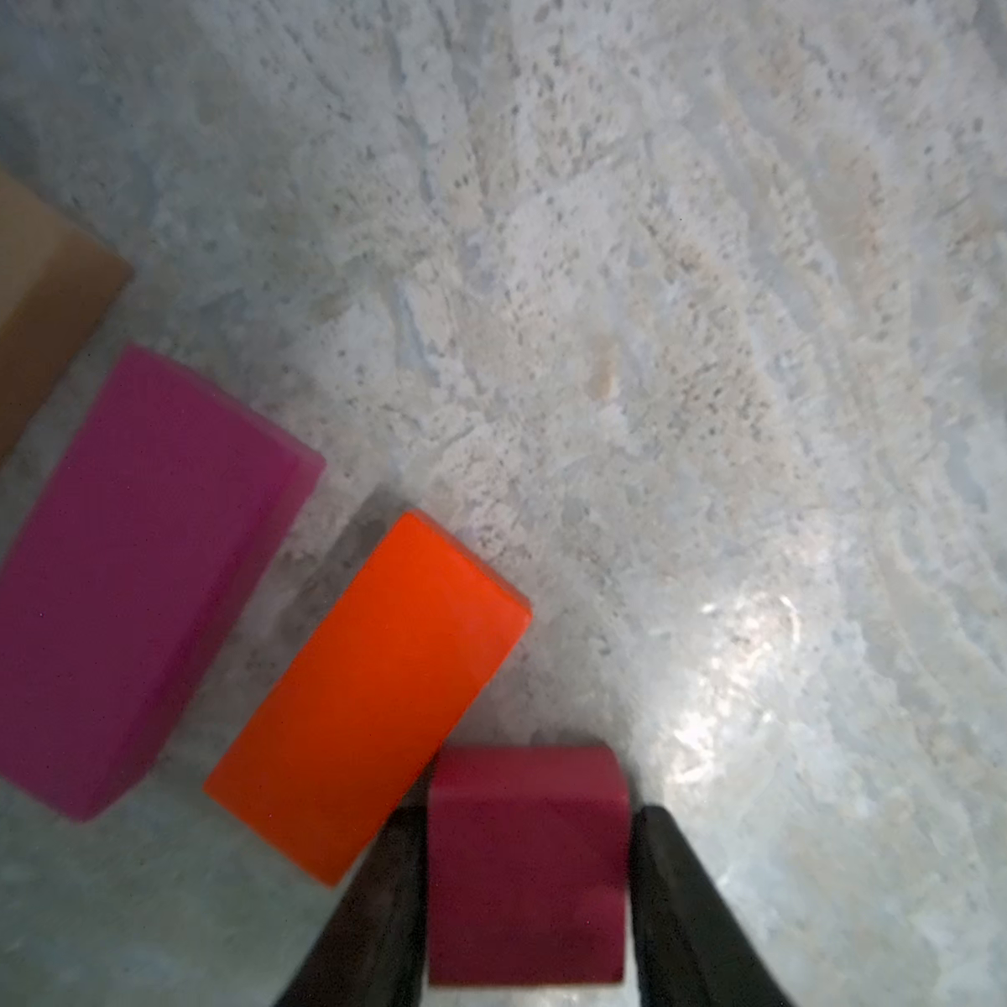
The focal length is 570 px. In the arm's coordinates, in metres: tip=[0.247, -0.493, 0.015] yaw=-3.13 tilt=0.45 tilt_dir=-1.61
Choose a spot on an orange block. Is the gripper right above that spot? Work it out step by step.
Orange block: pixel (371, 689)
Spot straight below the gripper: (526, 832)
Gap right in the picture ≈ -0.023 m
Gap up in the picture ≈ 0.027 m
Picture right, in the arm's axes = (cos(yaw), sin(yaw)) = (cos(-3.13), sin(-3.13)) = (-1.000, -0.012)
Picture up, in the arm's axes = (-sin(yaw), cos(yaw)) = (0.012, -1.000)
Move = gap right × picture right + gap up × picture up = -0.023 × (-1.000, -0.012) + 0.027 × (0.012, -1.000) = (0.023, -0.027) m
Target = tip + move = (0.247, -0.493) + (0.023, -0.027) = (0.270, -0.520) m
Length of the move = √(0.023² + (-0.027)²) = 0.035 m
Lined up (within 0.02 m)? 0.035 ≥ 0.02, so no
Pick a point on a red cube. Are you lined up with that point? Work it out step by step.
Red cube: pixel (529, 864)
Spot straight below the gripper: (526, 832)
Gap right in the picture ≈ 0.000 m
Gap up in the picture ≈ 0.003 m
Picture right, in the arm's axes = (cos(yaw), sin(yaw)) = (cos(-3.13), sin(-3.13)) = (-1.000, -0.012)
Picture up, in the arm's axes = (-sin(yaw), cos(yaw)) = (0.012, -1.000)
Move = gap right × picture right + gap up × picture up = 0.000 × (-1.000, -0.012) + 0.003 × (0.012, -1.000) = (0.000, -0.003) m
Target = tip + move = (0.247, -0.493) + (0.000, -0.003) = (0.247, -0.496) m
Length of the move = √(0.000² + (-0.003)²) = 0.003 m
Lined up (within 0.02 m)? 0.003 < 0.02, so yes
